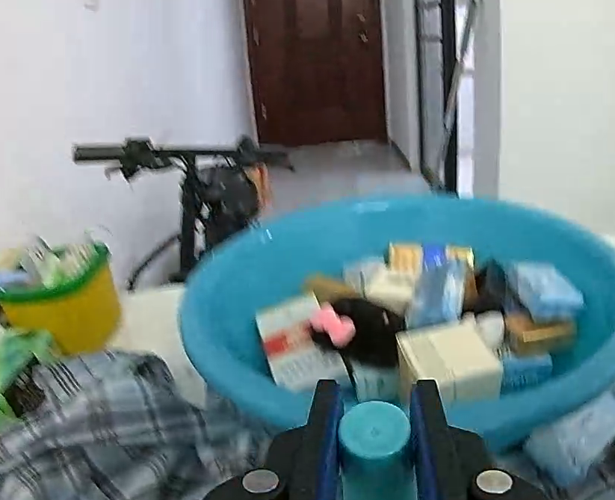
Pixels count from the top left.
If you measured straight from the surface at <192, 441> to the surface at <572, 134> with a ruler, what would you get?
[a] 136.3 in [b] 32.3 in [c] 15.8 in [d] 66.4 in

[d]

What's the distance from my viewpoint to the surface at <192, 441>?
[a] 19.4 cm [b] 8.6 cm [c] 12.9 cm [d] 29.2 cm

[d]

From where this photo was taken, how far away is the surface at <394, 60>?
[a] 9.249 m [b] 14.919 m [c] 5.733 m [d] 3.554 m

[d]

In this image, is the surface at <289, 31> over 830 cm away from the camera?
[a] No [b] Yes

[a]

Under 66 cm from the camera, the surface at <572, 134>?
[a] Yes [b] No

[b]

